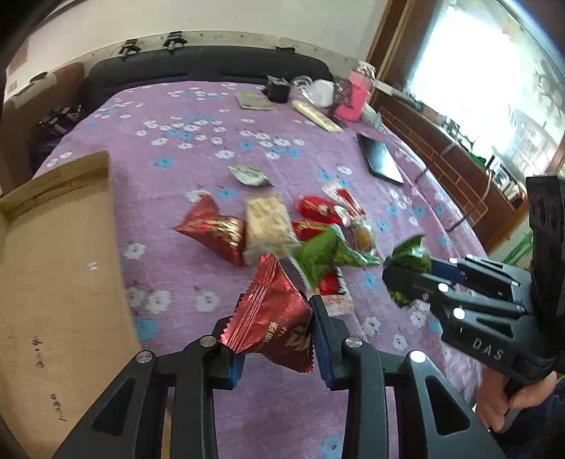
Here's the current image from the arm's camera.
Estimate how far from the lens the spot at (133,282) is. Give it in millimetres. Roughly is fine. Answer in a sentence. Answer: That's 149 mm.
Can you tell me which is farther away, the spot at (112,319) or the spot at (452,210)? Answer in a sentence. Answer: The spot at (452,210) is more distant.
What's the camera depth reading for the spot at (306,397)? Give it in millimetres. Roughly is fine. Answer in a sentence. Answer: It's about 128 mm away.
